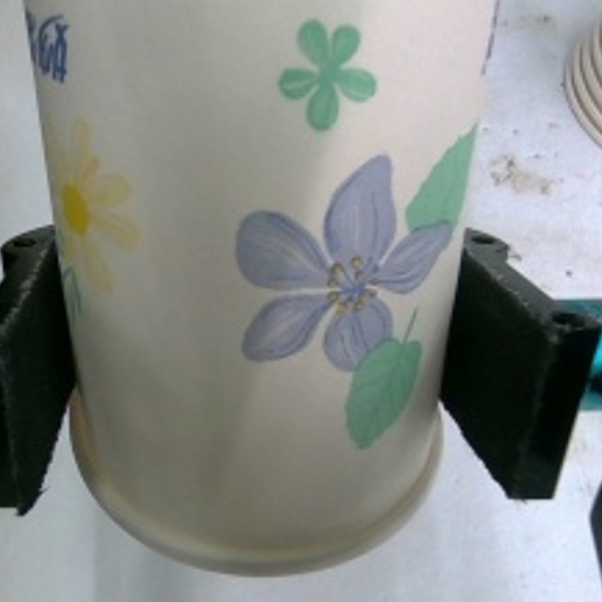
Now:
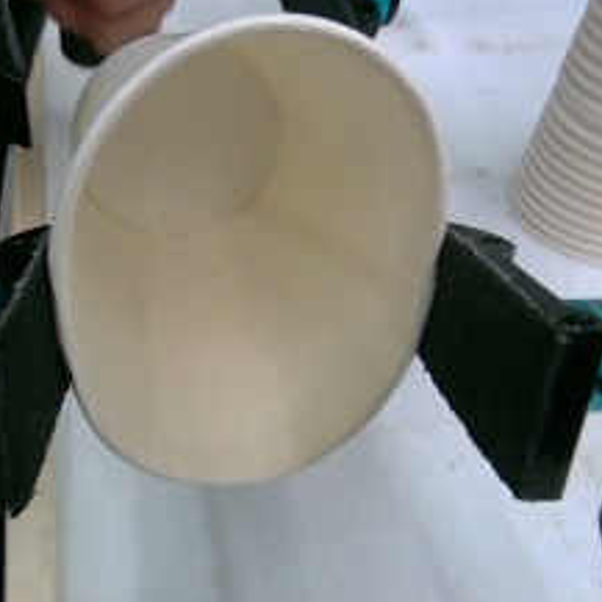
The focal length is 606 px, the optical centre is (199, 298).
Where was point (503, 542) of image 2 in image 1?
[451, 487]
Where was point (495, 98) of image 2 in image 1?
out of view
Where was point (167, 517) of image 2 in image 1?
hidden
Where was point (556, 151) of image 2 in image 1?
out of view
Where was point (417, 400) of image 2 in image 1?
hidden
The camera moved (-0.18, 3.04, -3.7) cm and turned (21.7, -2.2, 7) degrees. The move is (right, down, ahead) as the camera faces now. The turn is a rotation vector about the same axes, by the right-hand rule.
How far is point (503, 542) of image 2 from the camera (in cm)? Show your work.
In image 1: (451, 487)
Lens distortion: small
Corrected for the turn = (451, 487) rotated by (-21.7, 2.2, -7) degrees = (580, 750)
Shift in y = 750 - 542 = 208 px
Pixels from centre = 750 - 298 = 452 px
Depth = (focal length · move down - pixels from centre · move ahead) / shift = (606 · 3.04 - 452 · (-3.7)) / 208 = (1842.24 - (-1672.4)) / 208 = 3514.64 / 208 = 16.9 cm
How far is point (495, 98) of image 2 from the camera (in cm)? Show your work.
In image 1: out of view, so can't triangulate
Depth by eye ≈ 34.3 cm
